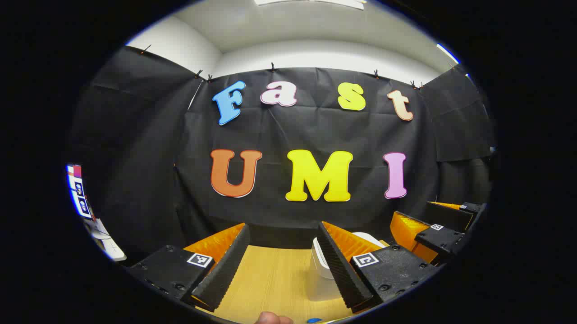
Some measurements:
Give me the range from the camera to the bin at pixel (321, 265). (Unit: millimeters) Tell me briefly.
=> In this image, the depth of the bin at pixel (321, 265) is roughly 245 mm.
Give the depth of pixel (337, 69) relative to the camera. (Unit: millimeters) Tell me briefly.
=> The depth of pixel (337, 69) is 779 mm.
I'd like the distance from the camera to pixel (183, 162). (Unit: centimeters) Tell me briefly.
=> Pixel (183, 162) has a depth from the camera of 64.4 cm.
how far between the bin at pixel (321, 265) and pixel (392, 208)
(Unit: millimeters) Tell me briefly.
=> A string stretched from the bin at pixel (321, 265) to pixel (392, 208) would measure 625 mm.
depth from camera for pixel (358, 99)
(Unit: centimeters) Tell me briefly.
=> Seen from the camera, pixel (358, 99) lies at a depth of 73.7 cm.
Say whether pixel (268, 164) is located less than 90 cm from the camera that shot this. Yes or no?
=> yes
